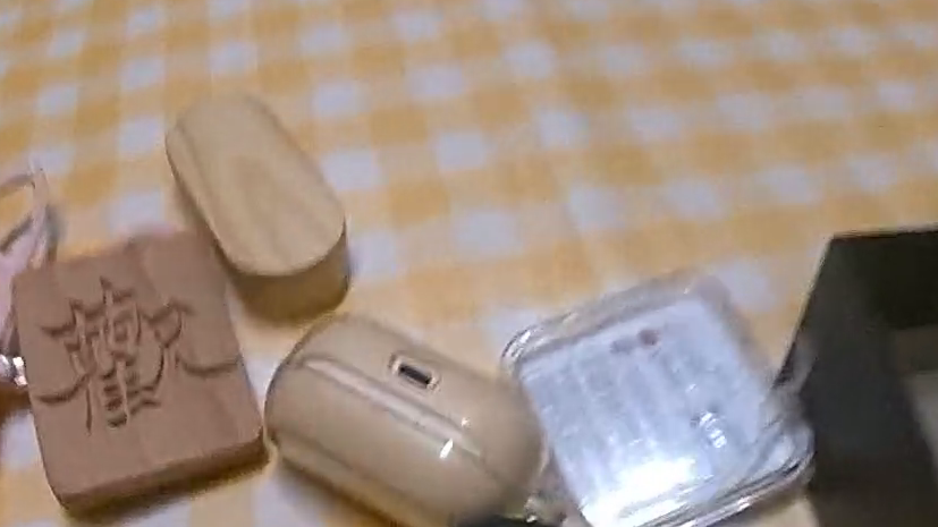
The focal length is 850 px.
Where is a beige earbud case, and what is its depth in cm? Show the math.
Position in the image: (397, 425)
Opposite edges: (286, 357), (532, 492)
Apparent size = sqrt((532 - 286)**2 + (492 - 357)**2) = 281 px
Real size ~ 7.2 cm
Depth = focal length * real size / apparent size = 850 * 7.2 / 281 = 21.8 cm
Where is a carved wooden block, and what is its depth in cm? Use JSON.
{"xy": [136, 368], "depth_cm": 22.6}
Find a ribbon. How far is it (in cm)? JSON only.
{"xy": [17, 258], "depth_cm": 25.3}
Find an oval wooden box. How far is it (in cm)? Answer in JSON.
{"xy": [261, 204], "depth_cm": 25.3}
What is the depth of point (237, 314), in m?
0.259
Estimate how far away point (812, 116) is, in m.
0.316
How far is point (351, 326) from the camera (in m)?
0.220
